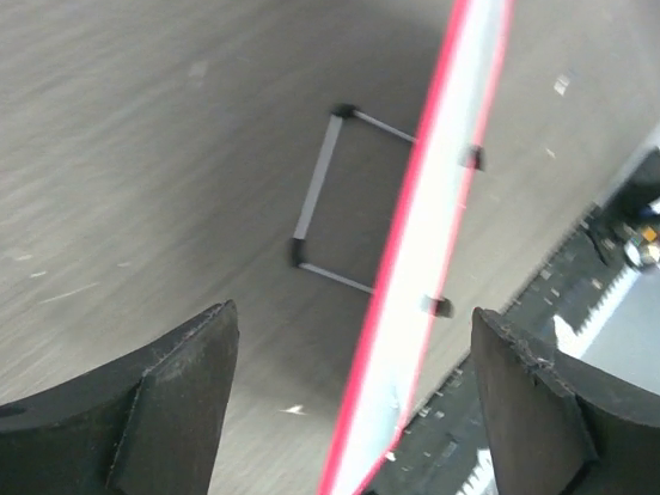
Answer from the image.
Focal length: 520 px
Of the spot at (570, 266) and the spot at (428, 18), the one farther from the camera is the spot at (570, 266).
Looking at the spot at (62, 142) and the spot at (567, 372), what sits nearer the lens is the spot at (567, 372).
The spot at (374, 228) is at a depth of 49.6 centimeters.
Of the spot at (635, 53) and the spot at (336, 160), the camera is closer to the spot at (336, 160).
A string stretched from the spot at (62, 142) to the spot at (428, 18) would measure 36.7 centimeters.
